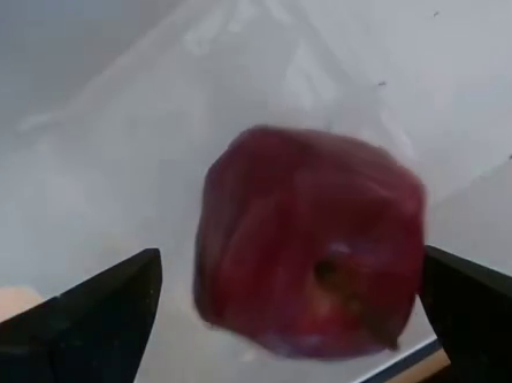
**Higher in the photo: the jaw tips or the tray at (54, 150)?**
the tray at (54, 150)

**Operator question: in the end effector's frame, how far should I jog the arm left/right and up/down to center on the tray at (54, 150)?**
left by 3.6 in, up by 0.9 in

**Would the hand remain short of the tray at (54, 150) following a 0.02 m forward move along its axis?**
yes

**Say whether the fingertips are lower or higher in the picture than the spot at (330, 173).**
lower

